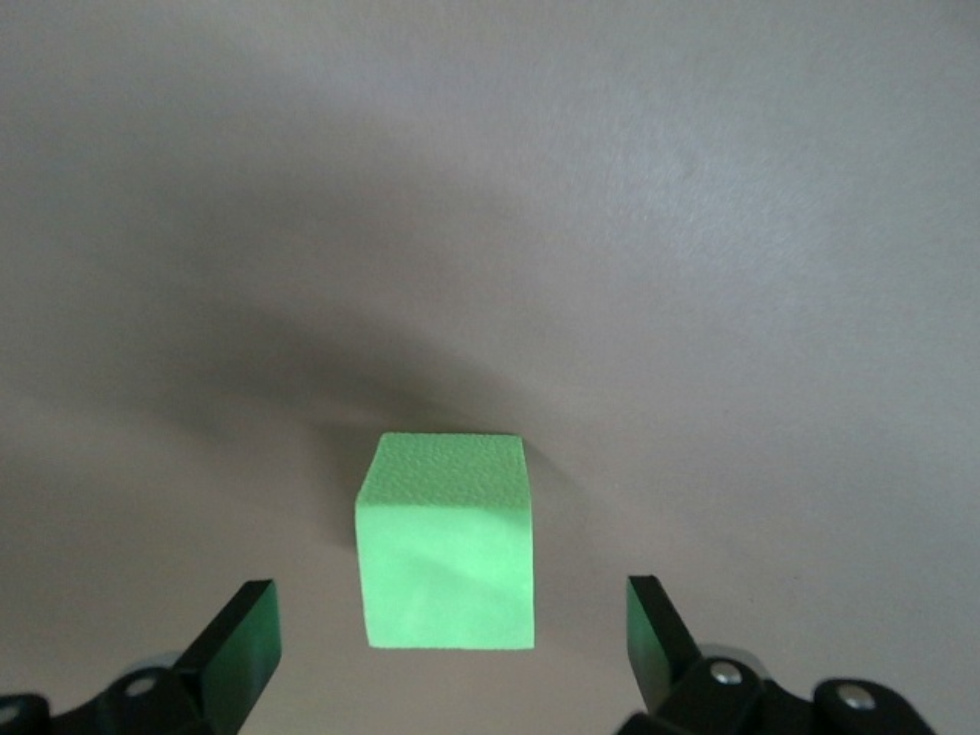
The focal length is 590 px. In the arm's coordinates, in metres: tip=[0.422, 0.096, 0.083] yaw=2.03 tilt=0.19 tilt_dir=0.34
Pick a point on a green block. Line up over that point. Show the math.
Green block: pixel (444, 501)
Where the gripper would land: (459, 539)
Error right in the image ≈ -0.005 m
Error up in the image ≈ 0.011 m
Image right, in the arm's axes = (cos(yaw), sin(yaw)) = (cos(2.03), sin(2.03)) = (-0.443, 0.896)
Image up, in the arm's axes = (-sin(yaw), cos(yaw)) = (-0.896, -0.443)
Move = error right * image right + error up * image up = -0.005 * (-0.443, 0.896) + 0.011 * (-0.896, -0.443) = (-0.008, -0.009) m
Target = tip + move = (0.422, 0.096) + (-0.008, -0.009) = (0.414, 0.087) m
Length of the move = sqrt((-0.008)^2 + (-0.009)^2) = 0.012 m
Lined up to begin with (within 0.02 m)? 0.012 < 0.02, so yes
